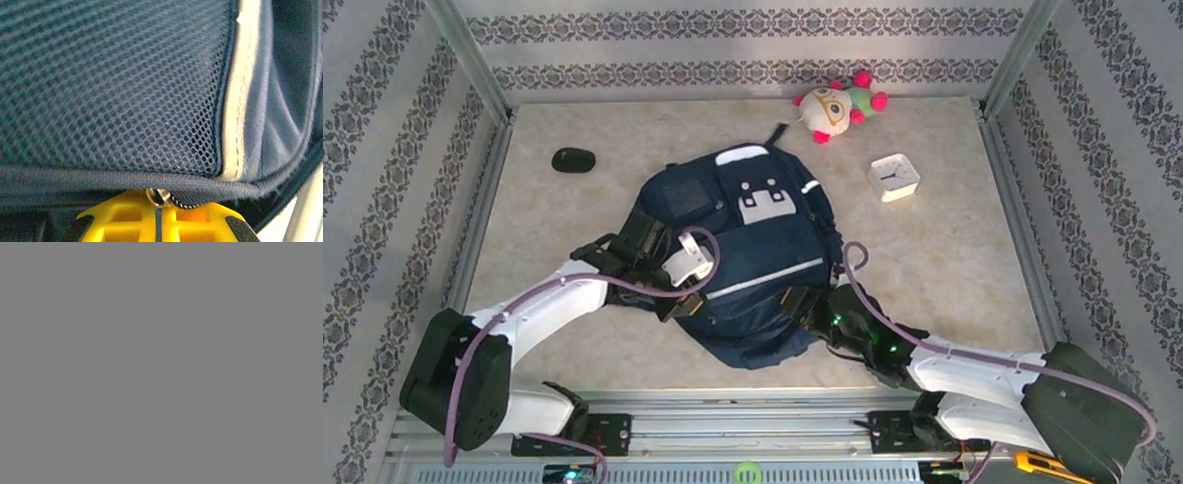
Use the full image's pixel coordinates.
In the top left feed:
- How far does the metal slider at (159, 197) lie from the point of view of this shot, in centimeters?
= 6.8
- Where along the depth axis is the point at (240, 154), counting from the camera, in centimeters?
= 7.4
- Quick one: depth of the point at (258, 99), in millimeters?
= 82
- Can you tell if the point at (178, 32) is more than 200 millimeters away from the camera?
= no
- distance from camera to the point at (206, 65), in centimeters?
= 8.0
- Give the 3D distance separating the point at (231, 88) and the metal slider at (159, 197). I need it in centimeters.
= 5.1
